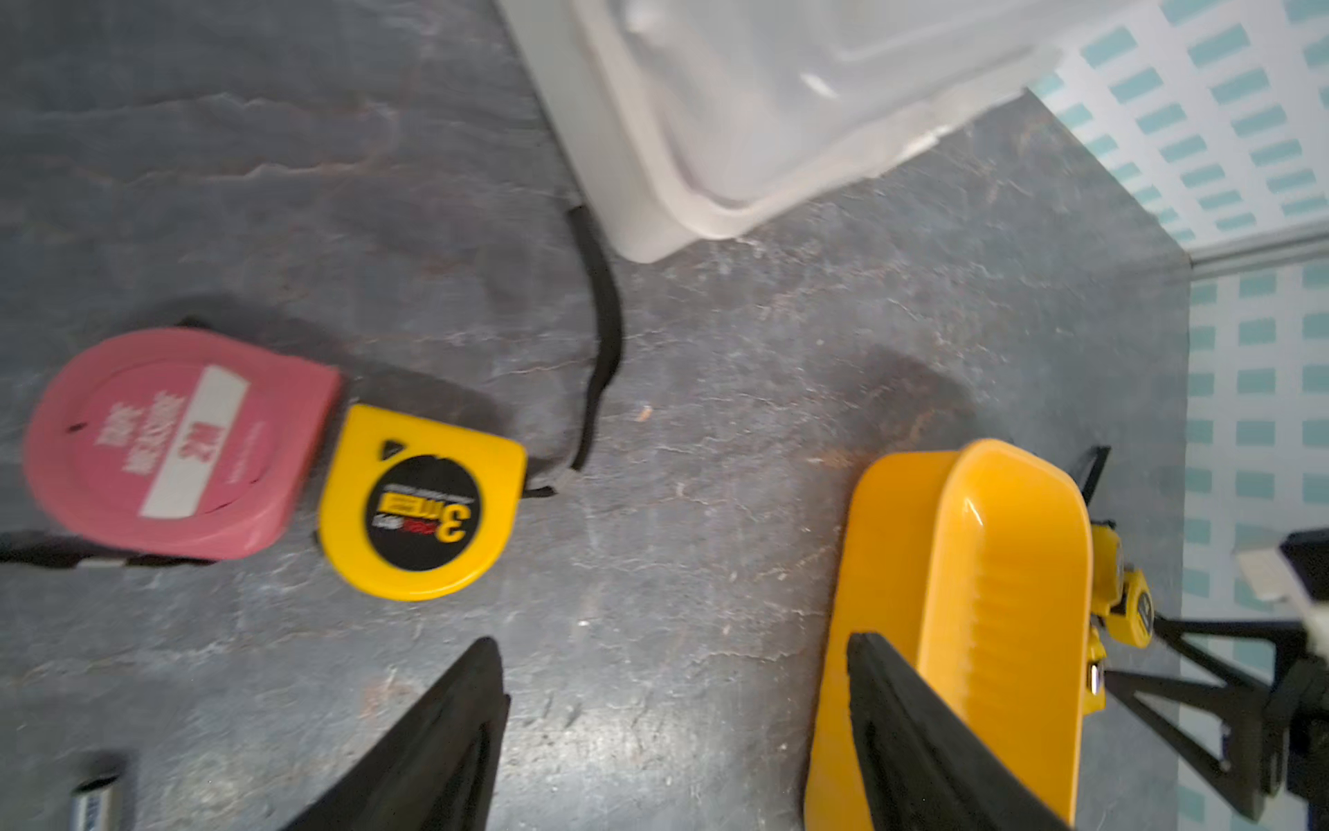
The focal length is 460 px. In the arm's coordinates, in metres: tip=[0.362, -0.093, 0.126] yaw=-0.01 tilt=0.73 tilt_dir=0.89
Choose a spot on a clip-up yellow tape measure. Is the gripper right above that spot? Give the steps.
Clip-up yellow tape measure: pixel (426, 483)
Spot straight below the gripper: (539, 554)
Offset right in the image: about -0.043 m
Offset up in the image: about 0.032 m
Image right, in the arm's axes = (cos(yaw), sin(yaw)) = (cos(-0.01), sin(-0.01)) = (1.000, -0.010)
Image up, in the arm's axes = (-sin(yaw), cos(yaw)) = (0.010, 1.000)
Move = offset right * image right + offset up * image up = -0.043 * (1.000, -0.010) + 0.032 * (0.010, 1.000) = (-0.043, 0.032) m
Goal = tip + move = (0.362, -0.093) + (-0.043, 0.032) = (0.319, -0.061) m
Distance to move = sqrt((-0.043)^2 + 0.032^2) = 0.054 m
Lined up (within 0.02 m)? 0.054 >= 0.02, so no
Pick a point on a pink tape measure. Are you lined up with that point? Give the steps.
Pink tape measure: pixel (177, 422)
Spot straight below the gripper: (539, 554)
Offset right in the image: about -0.105 m
Offset up in the image: about 0.049 m
Image right, in the arm's axes = (cos(yaw), sin(yaw)) = (cos(-0.01), sin(-0.01)) = (1.000, -0.010)
Image up, in the arm's axes = (-sin(yaw), cos(yaw)) = (0.010, 1.000)
Move = offset right * image right + offset up * image up = -0.105 * (1.000, -0.010) + 0.049 * (0.010, 1.000) = (-0.105, 0.050) m
Goal = tip + move = (0.362, -0.093) + (-0.105, 0.050) = (0.257, -0.043) m
Distance to move = sqrt((-0.105)^2 + 0.050^2) = 0.116 m
Lined up (within 0.02 m)? 0.116 >= 0.02, so no
